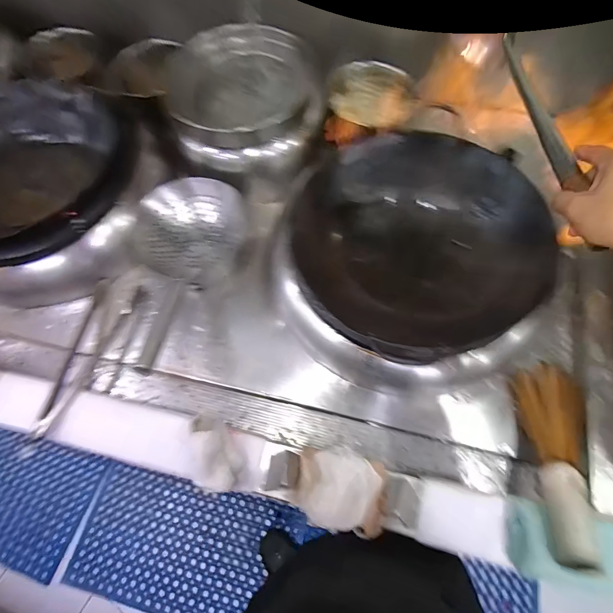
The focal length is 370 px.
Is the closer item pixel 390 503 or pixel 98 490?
pixel 390 503

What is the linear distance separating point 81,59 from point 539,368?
1.375 meters

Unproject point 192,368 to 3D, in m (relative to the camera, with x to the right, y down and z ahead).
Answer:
(-0.222, 0.121, 0.718)

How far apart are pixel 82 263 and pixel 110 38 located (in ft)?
3.187

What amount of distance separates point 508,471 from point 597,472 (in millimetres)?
128

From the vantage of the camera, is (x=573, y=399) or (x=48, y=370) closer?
(x=573, y=399)

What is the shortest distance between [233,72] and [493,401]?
2.946 feet

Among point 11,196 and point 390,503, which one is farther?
point 11,196

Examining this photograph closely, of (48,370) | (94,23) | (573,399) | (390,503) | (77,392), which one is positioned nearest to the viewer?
(390,503)

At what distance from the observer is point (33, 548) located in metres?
1.280

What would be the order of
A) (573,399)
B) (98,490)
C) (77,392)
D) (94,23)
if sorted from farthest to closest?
(98,490) → (94,23) → (77,392) → (573,399)

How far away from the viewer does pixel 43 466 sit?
1.384 m

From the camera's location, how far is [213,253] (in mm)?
792

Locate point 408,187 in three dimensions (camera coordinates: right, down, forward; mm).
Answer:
(209, -244, 755)

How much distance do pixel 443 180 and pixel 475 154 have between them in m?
0.070

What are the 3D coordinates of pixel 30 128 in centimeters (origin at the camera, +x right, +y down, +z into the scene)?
(-61.3, -39.5, 81.6)

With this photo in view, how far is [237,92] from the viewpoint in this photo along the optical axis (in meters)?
0.886

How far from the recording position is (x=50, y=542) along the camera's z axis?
128.0cm

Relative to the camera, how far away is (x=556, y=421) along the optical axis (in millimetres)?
590

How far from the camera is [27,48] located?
3.246ft

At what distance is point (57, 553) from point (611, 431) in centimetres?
164.9

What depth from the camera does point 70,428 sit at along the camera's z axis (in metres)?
0.660

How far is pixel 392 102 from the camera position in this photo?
726 mm
